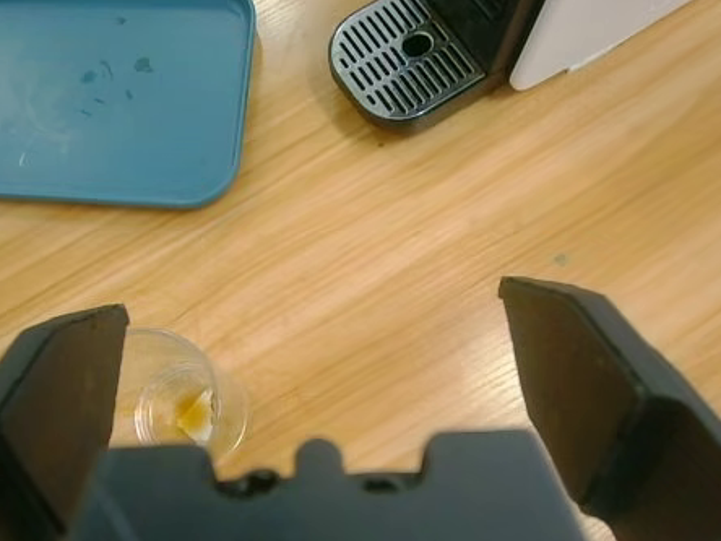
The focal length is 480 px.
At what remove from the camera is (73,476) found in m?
0.080

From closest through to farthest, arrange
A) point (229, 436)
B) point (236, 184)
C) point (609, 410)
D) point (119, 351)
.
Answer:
point (609, 410)
point (119, 351)
point (229, 436)
point (236, 184)

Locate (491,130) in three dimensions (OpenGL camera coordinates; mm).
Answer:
(84, 89, -339)

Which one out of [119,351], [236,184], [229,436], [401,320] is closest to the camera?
[119,351]

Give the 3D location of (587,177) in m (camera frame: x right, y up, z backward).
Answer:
(0.142, 0.057, -0.330)

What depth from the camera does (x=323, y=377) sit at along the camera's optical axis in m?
0.284

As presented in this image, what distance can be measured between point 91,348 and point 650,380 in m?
0.101

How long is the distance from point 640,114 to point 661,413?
0.326 m

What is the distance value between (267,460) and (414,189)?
193 mm

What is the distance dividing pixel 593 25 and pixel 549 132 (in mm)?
60

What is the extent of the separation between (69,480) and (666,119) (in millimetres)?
388

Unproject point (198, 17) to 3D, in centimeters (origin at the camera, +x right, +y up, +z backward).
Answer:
(-11.4, 17.7, -35.8)

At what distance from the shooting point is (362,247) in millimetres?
311

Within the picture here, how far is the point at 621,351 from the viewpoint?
0.082 m

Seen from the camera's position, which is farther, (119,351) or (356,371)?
(356,371)

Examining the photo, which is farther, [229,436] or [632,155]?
[632,155]

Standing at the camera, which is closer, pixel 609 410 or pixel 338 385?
pixel 609 410

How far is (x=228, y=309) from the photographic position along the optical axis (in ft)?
0.969

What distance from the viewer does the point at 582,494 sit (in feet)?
0.279

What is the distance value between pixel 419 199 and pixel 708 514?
0.881ft

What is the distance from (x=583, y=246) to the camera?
315 millimetres

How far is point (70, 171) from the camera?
1.045ft

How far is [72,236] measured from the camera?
30.6 cm
